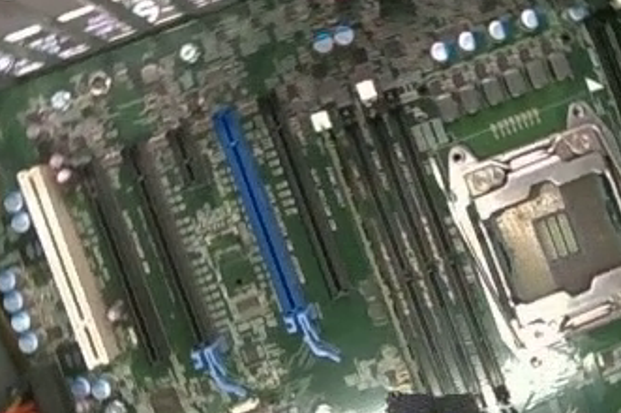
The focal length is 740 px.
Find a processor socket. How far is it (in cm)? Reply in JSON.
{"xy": [556, 226], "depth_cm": 31.9}
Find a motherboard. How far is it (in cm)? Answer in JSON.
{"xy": [464, 179], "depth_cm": 31.8}
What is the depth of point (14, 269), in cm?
31.0
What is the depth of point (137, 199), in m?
0.309
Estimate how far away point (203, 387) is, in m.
0.315
